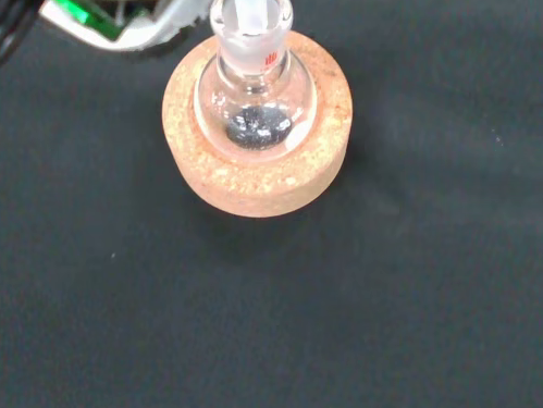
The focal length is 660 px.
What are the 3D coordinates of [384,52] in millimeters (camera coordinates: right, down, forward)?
(54, -72, 319)

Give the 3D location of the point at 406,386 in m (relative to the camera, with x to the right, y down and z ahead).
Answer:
(0.053, 0.073, 0.265)

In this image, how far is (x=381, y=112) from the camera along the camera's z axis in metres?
0.308

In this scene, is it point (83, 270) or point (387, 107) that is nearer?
point (83, 270)

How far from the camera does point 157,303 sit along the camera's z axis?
27.8cm

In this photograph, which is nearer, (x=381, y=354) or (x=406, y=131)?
(x=381, y=354)

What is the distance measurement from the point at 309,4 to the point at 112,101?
0.352ft

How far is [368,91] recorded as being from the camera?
31.1cm

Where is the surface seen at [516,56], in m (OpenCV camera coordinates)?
(0.115, -0.070, 0.317)

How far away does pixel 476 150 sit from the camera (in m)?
0.300

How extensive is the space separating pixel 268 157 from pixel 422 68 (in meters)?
0.098

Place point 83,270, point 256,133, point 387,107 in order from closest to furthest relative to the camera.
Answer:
point 256,133
point 83,270
point 387,107

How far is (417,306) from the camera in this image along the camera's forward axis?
27.6 cm

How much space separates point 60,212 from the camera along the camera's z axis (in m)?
0.292

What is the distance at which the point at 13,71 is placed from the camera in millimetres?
317

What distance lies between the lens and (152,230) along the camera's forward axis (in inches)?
11.38

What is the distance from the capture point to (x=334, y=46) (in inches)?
12.61

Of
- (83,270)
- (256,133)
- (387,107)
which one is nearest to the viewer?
(256,133)

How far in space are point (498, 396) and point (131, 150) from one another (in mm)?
187

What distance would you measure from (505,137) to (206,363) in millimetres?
165

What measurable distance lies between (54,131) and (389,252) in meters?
0.161

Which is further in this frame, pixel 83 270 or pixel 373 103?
pixel 373 103

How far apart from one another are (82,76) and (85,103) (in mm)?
15
